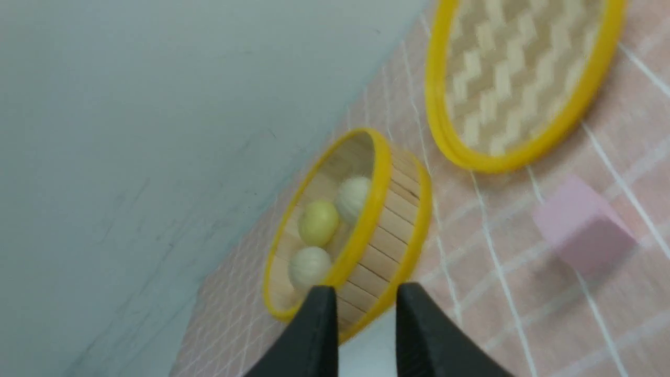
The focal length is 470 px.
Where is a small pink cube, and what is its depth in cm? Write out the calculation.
Pixel: (587, 234)
Endpoints: (553, 193), (611, 264)
Apparent span = √((611 − 553)² + (264 − 193)²) = 92 px
Actual span ≈ 5.1 cm
Depth = focal length × actual span ÷ apparent span = 470 × 5.1 ÷ 92 = 26.1 cm
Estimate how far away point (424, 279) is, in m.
0.42
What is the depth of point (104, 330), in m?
1.27
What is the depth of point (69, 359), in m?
1.35
